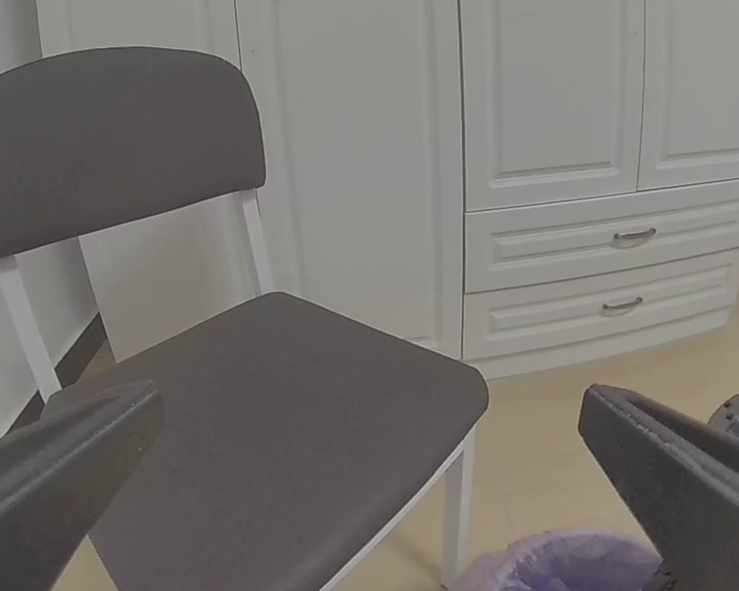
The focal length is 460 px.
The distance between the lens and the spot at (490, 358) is 1111mm.
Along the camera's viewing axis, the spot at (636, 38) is 742mm out.
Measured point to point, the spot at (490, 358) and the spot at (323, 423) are 731mm apart.
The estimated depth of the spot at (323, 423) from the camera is 458mm.
